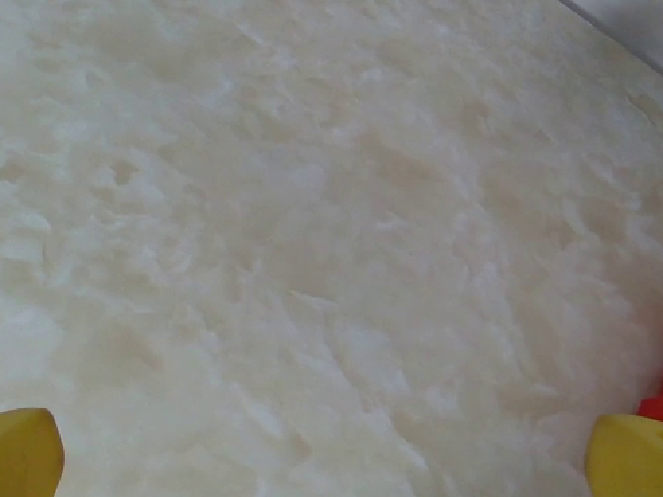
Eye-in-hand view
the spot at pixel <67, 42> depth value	26.5 cm
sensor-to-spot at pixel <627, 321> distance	31.7 cm
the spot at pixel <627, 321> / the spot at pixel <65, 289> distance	30.4 cm
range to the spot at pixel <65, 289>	21.3 cm
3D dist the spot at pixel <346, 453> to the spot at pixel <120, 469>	9.0 cm
